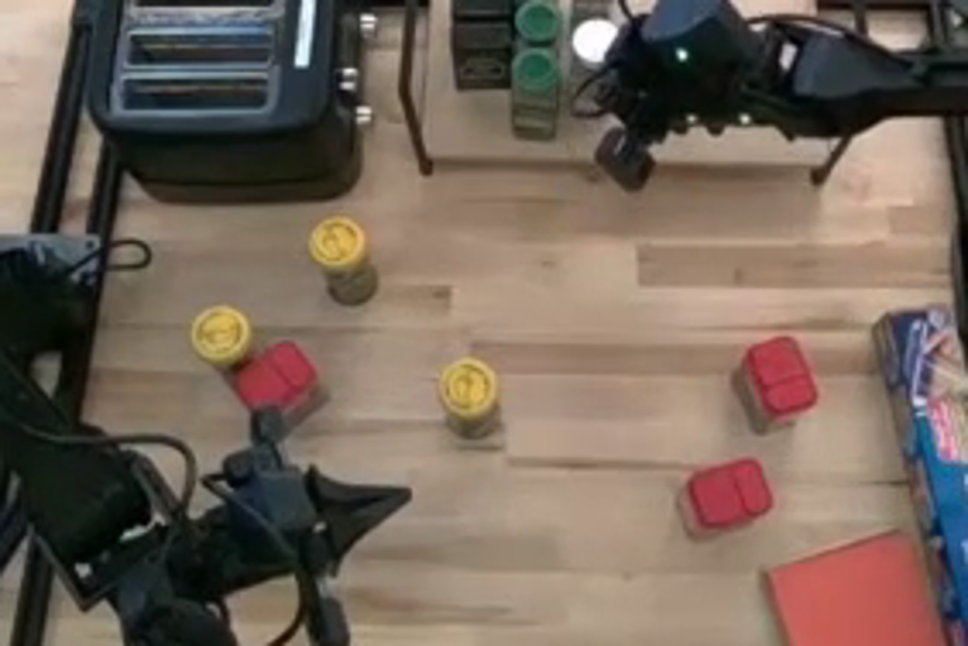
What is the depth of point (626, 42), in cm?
91.0
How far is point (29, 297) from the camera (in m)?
0.90
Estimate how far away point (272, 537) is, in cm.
69.8
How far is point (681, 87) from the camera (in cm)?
91.5
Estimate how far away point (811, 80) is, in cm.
82.0
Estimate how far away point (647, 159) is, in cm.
94.8
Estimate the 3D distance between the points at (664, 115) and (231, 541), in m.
0.49
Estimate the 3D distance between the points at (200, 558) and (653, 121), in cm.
50.3
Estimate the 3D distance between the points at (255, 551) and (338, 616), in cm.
7.1
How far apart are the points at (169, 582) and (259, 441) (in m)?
0.12
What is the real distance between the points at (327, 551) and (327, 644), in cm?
6.3
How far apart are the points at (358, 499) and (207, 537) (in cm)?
11.0
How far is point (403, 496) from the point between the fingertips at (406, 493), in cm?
0.9
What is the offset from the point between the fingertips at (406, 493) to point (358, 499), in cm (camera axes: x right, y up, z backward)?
-3.3, 0.1, 2.1
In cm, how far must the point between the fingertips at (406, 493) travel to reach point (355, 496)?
4.2
